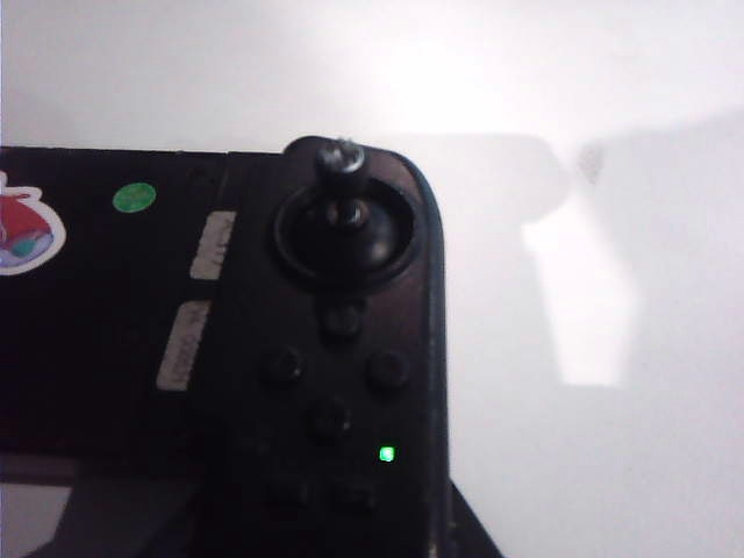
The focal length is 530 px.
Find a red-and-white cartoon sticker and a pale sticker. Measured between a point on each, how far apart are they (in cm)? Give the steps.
Red-and-white cartoon sticker: at (31, 231), depth ~ 12.2 cm
Pale sticker: at (184, 340), depth ~ 10.4 cm
Offset across the image ~ 4.7 cm
Depth offset = 12.2 - 10.4 = 1.8 cm
Total distance = sqrt(offset across the image**2 + depth offset**2) = sqrt(4.7**2 + 1.8**2) = 5.0 cm
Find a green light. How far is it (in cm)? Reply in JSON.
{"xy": [386, 452], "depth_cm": 8.2}
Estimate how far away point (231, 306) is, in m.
0.099
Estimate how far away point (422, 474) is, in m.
0.080
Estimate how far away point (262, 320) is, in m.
0.096
